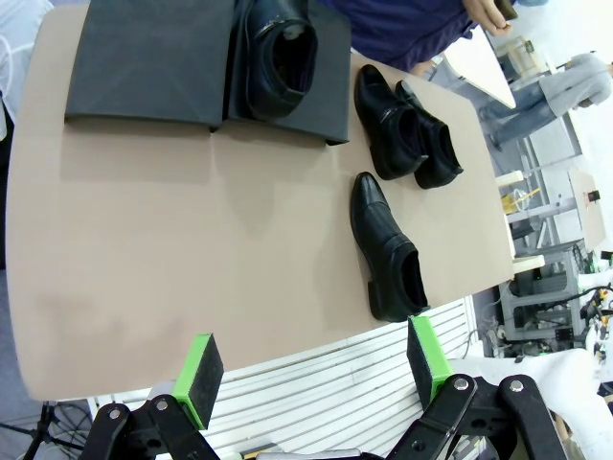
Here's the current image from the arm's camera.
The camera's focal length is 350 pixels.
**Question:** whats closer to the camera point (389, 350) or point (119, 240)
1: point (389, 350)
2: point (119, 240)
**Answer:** 2

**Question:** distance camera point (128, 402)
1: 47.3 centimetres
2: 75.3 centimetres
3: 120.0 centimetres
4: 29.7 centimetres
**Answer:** 1

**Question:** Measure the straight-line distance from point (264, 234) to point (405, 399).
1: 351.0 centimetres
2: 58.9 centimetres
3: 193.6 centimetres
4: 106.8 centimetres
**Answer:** 2

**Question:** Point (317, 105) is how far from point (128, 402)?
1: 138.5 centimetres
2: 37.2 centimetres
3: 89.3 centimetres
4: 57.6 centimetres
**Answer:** 4

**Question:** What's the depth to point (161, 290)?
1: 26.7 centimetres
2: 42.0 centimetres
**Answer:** 2

